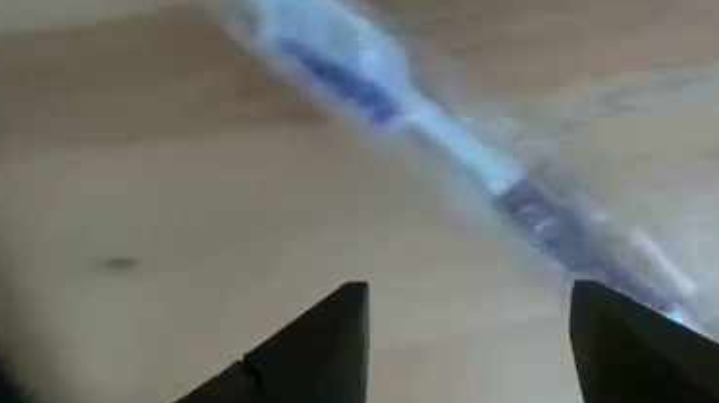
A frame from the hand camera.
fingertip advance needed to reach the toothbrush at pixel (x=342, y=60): 22 millimetres.
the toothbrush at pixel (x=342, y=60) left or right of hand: Left.
